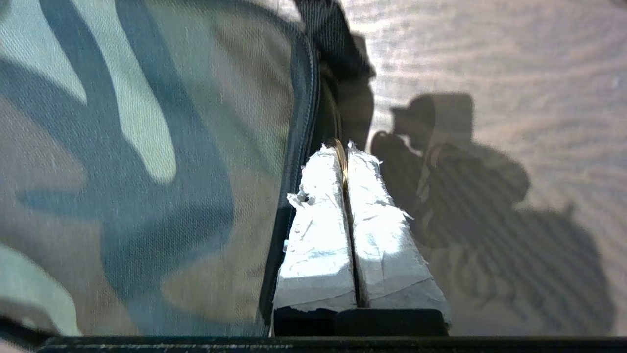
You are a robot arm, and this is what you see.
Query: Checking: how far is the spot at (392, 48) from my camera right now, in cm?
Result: It's about 28.1cm away.
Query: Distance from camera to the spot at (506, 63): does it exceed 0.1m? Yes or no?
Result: yes
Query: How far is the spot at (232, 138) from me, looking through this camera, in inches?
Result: Roughly 5.5in from the viewpoint.
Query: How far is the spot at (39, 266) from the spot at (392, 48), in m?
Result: Close to 0.294m.
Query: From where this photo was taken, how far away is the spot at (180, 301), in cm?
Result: About 16.4cm.
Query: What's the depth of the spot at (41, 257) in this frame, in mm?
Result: Depth: 167mm.
